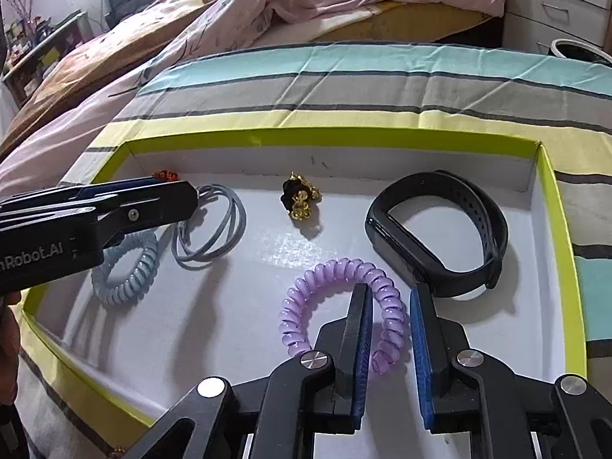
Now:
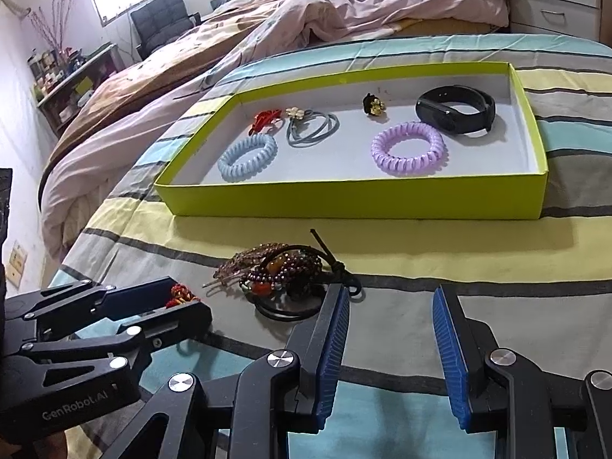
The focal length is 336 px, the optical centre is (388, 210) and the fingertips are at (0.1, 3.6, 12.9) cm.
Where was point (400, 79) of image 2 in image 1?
[347, 149]
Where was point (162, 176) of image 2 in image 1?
[28, 299]
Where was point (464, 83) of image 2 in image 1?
[454, 169]
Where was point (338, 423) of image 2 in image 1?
out of view
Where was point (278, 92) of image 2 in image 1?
[176, 146]
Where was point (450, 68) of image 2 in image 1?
[434, 137]
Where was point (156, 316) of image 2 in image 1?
out of view
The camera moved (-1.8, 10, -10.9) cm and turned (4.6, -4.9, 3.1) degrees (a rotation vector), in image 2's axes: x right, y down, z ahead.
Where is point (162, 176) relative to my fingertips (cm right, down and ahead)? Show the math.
Same point in image 1: (28, 299)
Lens distortion: too large to triangulate
Estimated depth ≈ 23.2 cm
Right of the camera ≈ -18.7 cm
Down from the camera ≈ -2.8 cm
From the fingertips = (right, down, depth) − fingertips = (-18.7, -2.8, 23.2) − (0.1, 3.6, 12.9) = (-18.8, -6.4, 10.3) cm
Between the fingers? no
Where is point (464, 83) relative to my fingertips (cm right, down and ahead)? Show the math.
Same point in image 1: (454, 169)
Lens distortion: too large to triangulate
Estimated depth ≈ 27.5 cm
Right of the camera ≈ 6.7 cm
Down from the camera ≈ -11.2 cm
From the fingertips = (right, down, depth) − fingertips = (6.7, -11.2, 27.5) − (0.1, 3.6, 12.9) = (6.6, -14.8, 14.6) cm
Between the fingers? no
